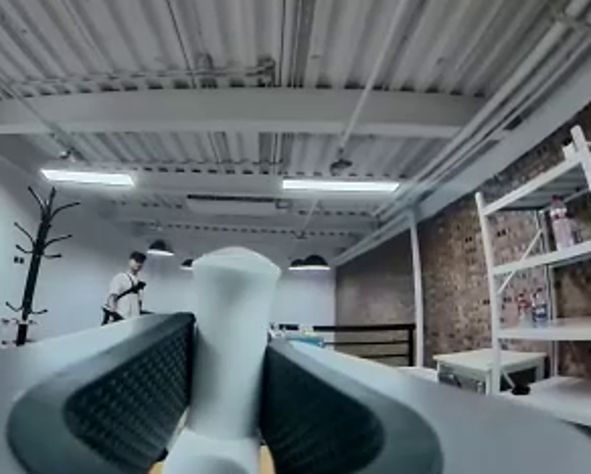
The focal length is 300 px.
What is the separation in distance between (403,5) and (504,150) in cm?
193.8

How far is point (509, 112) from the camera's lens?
2015mm

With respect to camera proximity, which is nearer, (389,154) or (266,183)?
(389,154)

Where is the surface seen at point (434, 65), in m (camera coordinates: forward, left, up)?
(2.063, -1.120, 1.242)

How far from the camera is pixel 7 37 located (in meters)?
1.318

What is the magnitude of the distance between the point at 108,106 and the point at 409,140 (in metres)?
3.056

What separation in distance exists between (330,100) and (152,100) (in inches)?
59.15

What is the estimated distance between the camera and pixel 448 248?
11.648 feet

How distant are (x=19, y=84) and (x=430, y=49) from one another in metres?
3.565

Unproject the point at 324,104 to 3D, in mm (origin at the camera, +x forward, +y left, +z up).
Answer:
(2290, -262, 1038)

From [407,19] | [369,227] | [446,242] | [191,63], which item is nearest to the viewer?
[407,19]

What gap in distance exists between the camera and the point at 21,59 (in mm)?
1571

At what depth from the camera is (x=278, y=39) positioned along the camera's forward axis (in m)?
1.790

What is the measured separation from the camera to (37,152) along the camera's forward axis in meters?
3.084

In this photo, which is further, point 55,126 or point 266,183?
point 266,183

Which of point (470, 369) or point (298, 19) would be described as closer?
point (298, 19)

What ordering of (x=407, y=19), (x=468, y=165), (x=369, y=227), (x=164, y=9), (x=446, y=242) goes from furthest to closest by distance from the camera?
(x=369, y=227) → (x=446, y=242) → (x=468, y=165) → (x=407, y=19) → (x=164, y=9)

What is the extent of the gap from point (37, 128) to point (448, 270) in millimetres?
4624

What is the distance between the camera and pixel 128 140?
302.4 cm

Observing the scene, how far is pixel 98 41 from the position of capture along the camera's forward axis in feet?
5.197

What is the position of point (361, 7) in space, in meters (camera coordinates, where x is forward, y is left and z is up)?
(1.549, -0.468, 1.368)

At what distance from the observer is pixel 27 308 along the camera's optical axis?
122.0 cm

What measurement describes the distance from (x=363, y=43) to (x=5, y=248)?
15.107 feet
